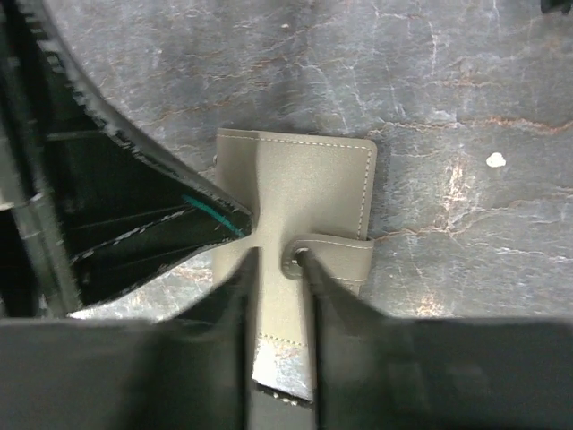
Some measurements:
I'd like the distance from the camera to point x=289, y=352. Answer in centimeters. 20.1 cm
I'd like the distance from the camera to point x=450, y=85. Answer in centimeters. 14.9 cm
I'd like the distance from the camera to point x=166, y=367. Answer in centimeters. 4.9 cm
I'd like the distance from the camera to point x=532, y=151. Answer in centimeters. 14.5 cm
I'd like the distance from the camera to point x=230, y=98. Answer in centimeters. 17.9 cm
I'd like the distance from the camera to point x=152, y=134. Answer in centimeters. 19.7 cm
